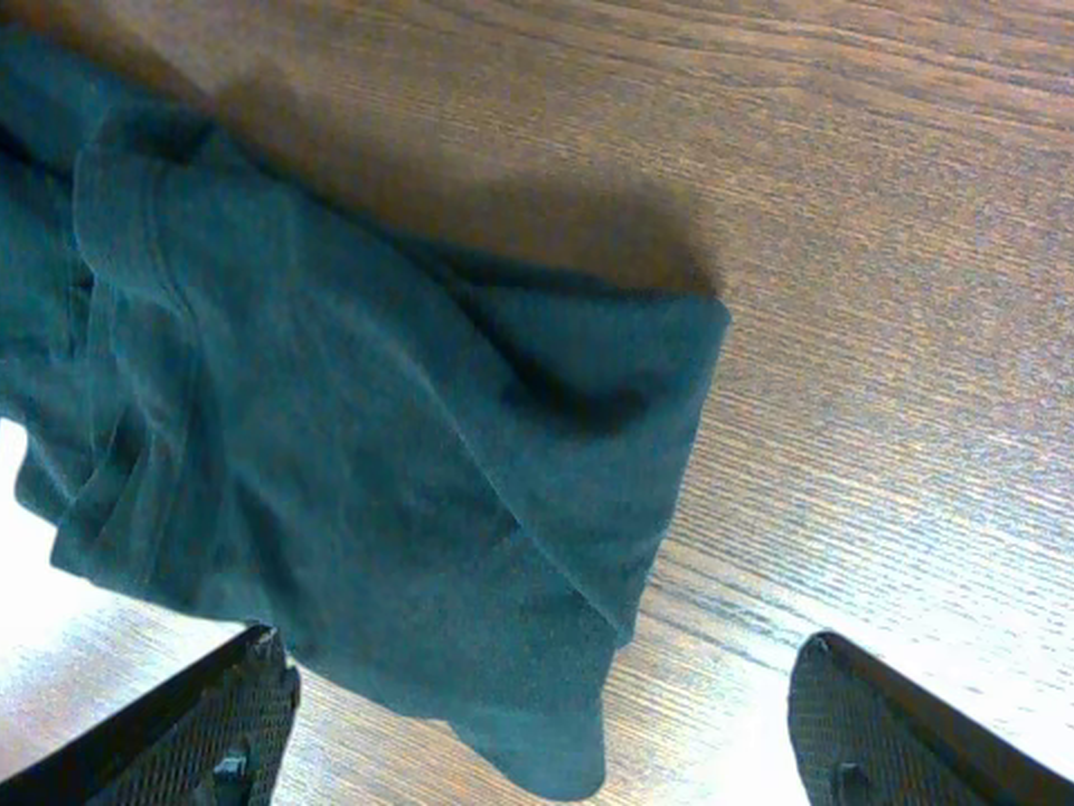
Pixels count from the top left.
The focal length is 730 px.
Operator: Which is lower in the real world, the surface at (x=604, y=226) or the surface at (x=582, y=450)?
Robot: surface at (x=604, y=226)
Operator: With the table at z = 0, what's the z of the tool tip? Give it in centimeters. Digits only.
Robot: 14
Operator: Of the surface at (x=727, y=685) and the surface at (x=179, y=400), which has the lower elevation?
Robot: surface at (x=727, y=685)
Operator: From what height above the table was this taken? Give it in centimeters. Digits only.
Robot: 22
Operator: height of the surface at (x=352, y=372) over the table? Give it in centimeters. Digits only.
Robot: 2
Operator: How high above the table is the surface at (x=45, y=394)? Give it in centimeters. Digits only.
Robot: 2
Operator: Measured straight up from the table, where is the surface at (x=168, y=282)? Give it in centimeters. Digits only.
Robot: 3
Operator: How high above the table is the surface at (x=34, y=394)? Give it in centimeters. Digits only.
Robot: 2
